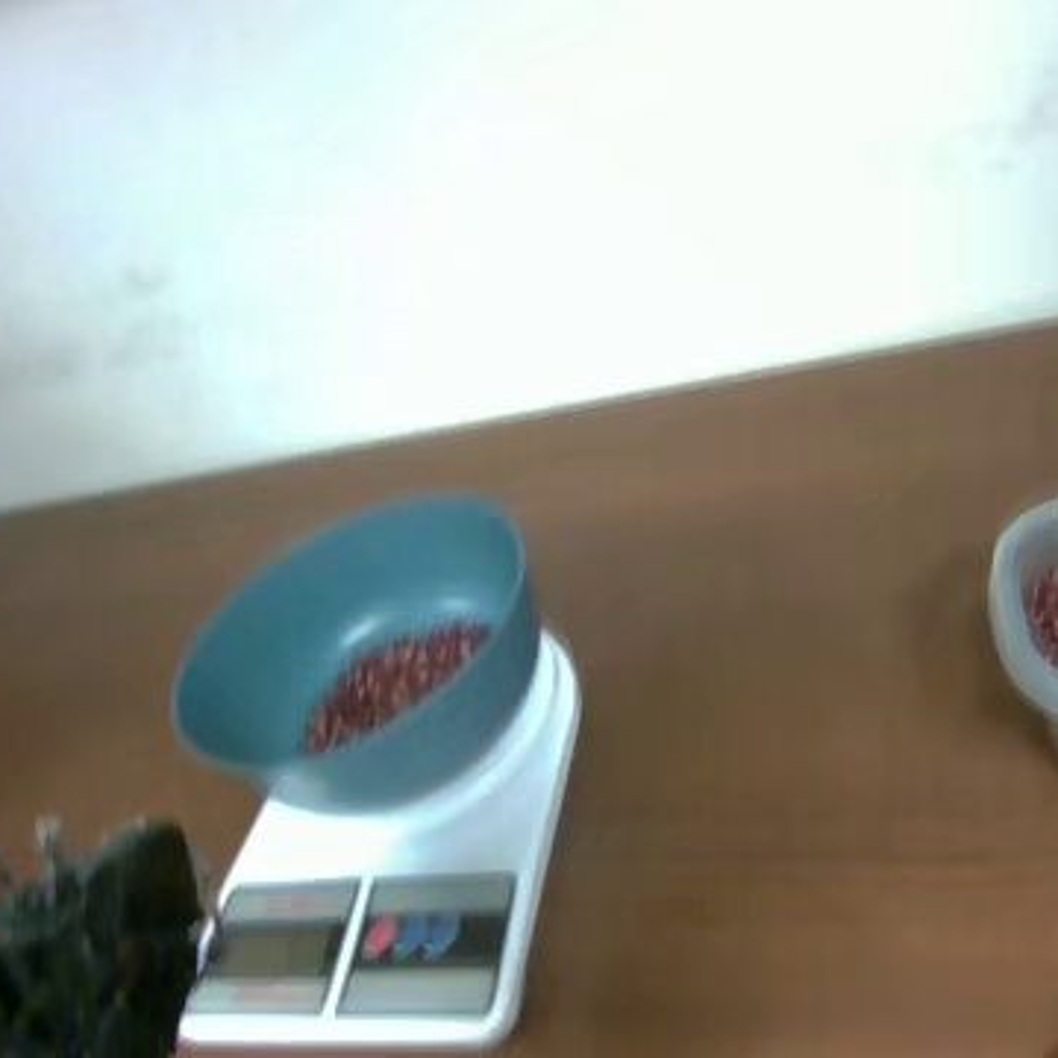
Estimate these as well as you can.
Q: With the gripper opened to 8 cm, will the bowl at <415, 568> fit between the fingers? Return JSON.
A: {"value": false}
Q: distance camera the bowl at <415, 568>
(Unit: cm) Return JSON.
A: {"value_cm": 50.2}
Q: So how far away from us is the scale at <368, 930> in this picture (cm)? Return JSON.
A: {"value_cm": 39.4}
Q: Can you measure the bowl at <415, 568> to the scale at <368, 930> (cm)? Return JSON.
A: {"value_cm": 18.1}
